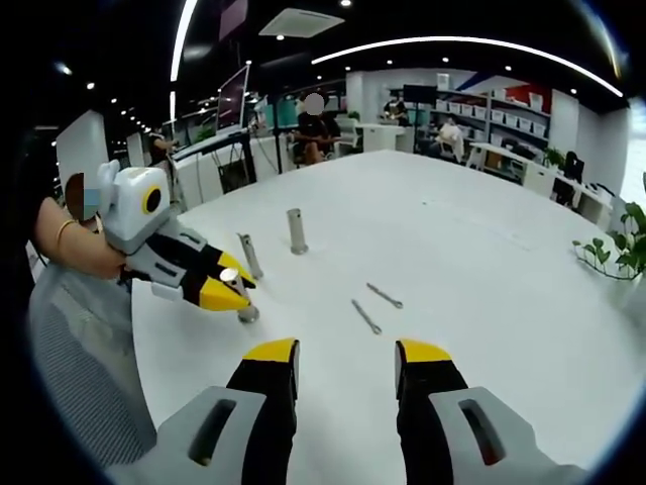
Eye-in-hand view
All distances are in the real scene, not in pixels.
The spot at x=452, y=143 and the spot at x=215, y=183 sit about 4.17 m from each other.
Relative to the camera, the spot at x=384, y=401 sits at a depth of 0.14 m.
From the camera's viewpoint, the closer of the spot at x=350, y=199 and the spot at x=452, y=143 is the spot at x=350, y=199.
The distance from the spot at x=329, y=142 to the spot at x=384, y=401 is 2.50 m.
From the spot at x=310, y=380 to the spot at x=350, y=199 it is 0.39 m.
Measured from the camera, the spot at x=215, y=183 is 1.73 m away.
